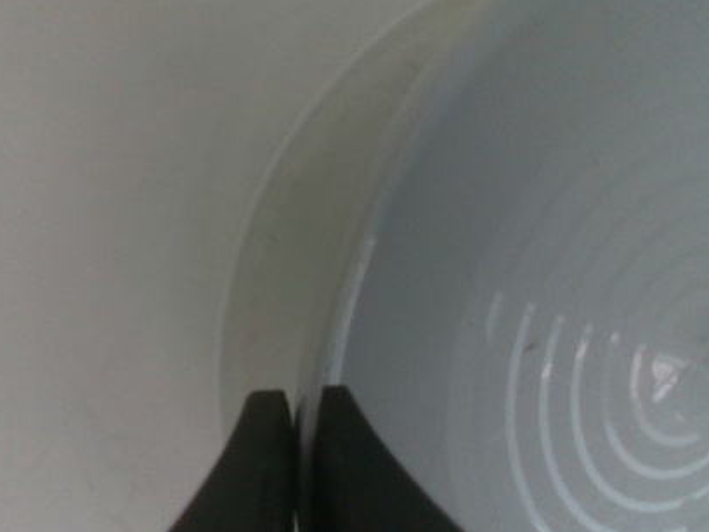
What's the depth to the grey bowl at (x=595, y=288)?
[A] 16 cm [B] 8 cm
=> A
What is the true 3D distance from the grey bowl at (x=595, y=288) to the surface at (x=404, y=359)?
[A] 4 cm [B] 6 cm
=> A
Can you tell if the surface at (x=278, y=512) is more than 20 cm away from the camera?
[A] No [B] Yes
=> A
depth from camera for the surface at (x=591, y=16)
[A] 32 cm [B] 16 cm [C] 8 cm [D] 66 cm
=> B
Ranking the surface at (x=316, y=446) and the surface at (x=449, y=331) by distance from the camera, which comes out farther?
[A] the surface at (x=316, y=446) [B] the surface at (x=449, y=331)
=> B
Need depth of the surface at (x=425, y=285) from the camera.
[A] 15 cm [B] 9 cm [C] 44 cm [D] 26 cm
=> A
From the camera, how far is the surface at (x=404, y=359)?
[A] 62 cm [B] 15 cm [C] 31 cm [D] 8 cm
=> B
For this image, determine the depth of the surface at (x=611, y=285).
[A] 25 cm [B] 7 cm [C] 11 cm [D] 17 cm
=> D
